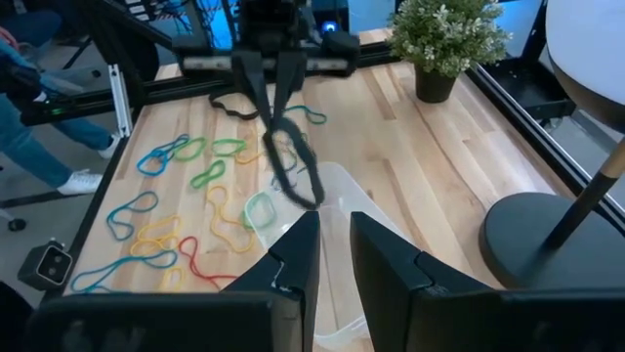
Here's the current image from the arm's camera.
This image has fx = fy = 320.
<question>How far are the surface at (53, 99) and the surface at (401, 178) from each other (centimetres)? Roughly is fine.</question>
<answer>I get 81 cm.</answer>
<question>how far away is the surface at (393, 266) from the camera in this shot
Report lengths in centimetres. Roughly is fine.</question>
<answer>7 cm, roughly.</answer>
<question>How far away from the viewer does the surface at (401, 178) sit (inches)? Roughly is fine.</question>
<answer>I'd say 20 in.</answer>
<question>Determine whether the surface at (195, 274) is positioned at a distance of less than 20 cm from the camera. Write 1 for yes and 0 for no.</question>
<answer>0</answer>
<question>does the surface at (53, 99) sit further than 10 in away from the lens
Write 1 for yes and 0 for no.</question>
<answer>1</answer>
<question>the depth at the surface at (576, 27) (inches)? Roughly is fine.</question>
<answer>The depth is 8 in.</answer>
